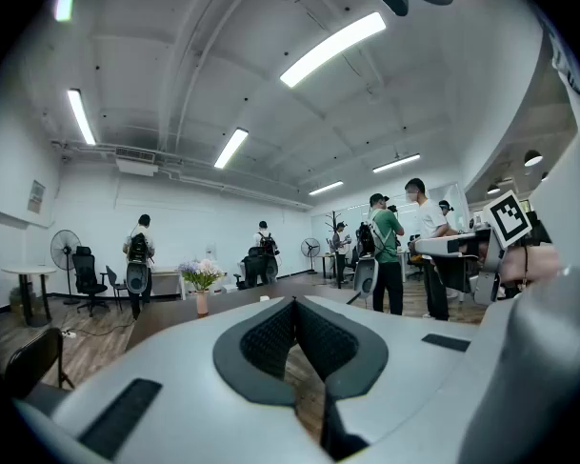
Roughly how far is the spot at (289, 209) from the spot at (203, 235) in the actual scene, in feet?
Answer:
around 10.2 ft
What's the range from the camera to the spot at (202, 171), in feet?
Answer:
around 10.5 ft
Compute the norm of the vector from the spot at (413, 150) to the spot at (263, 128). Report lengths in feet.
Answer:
around 13.5 ft
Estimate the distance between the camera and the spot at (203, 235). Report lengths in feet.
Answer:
around 10.6 ft
